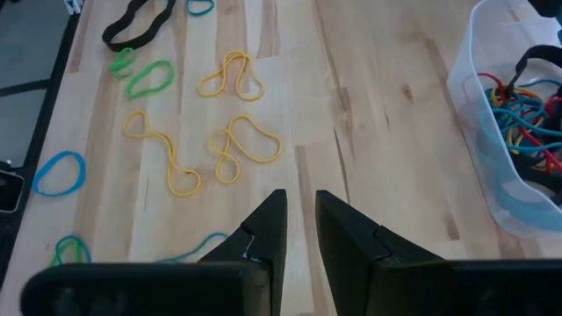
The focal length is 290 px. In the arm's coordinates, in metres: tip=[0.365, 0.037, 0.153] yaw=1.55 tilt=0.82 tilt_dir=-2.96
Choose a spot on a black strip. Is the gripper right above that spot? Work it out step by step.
Black strip: at (135, 43)
Where the gripper would land: (331, 253)
Error right in the picture ~ -0.248 m
Error up in the picture ~ 0.284 m
Picture right, in the arm's axes = (cos(yaw), sin(yaw)) = (cos(1.55), sin(1.55)) = (0.021, 1.000)
Picture up, in the arm's axes = (-sin(yaw), cos(yaw)) = (-1.000, 0.021)
Move = error right * picture right + error up * picture up = -0.248 * (0.021, 1.000) + 0.284 * (-1.000, 0.021) = (-0.289, -0.242) m
New position = tip + move = (0.365, 0.037) + (-0.289, -0.242) = (0.076, -0.205) m
Distance to move = sqrt((-0.289)**2 + (-0.242)**2) = 0.377 m
Lined up (within 0.02 m)? 0.377 >= 0.02, so no
